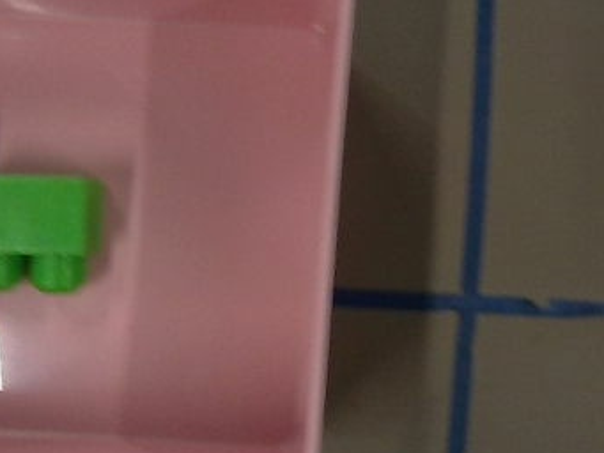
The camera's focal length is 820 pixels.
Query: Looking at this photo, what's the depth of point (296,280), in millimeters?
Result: The depth is 424mm.
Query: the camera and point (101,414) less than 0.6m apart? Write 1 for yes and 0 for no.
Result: 1
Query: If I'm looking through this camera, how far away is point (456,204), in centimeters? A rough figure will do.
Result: Looks like 43cm.
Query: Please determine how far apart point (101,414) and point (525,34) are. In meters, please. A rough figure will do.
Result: 0.30m
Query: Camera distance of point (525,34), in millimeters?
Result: Close to 429mm.
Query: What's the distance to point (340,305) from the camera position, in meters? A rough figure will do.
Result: About 0.43m from the camera.
